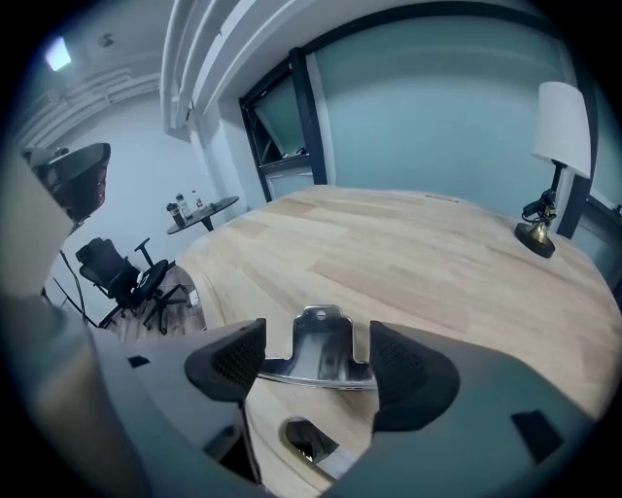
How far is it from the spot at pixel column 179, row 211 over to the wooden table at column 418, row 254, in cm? about 159.7 cm
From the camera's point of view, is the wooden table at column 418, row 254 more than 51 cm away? no
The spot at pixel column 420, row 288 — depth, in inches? about 6.9 in
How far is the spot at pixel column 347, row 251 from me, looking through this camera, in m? about 0.277 m
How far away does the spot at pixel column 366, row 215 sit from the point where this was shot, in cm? about 38.9 cm
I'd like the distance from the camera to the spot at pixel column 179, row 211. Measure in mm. about 997 mm
